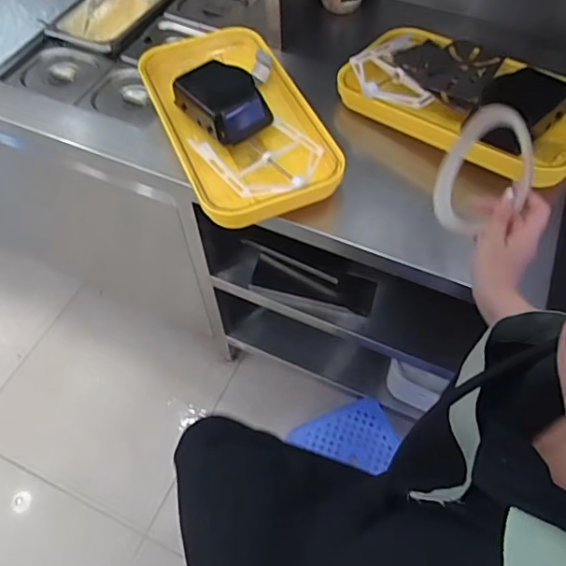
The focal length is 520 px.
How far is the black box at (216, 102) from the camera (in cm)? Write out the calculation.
Edge pixels: (201, 65), (241, 142)
True size ≈ 15.0 cm
Size in pixels = √((241 − 201)² + (142 − 65)²) = 87 px
Depth = focal length × true size / size in pixels = 520 × 15.0 / 87 = 89.7 cm
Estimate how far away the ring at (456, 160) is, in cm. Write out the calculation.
Edge pixels: (480, 107), (479, 232)
True size ≈ 15.7 cm
Size in pixels = √((480 − 479)² + (232 − 107)²) = 125 px
Depth = focal length × true size / size in pixels = 520 × 15.7 / 125 = 65.3 cm
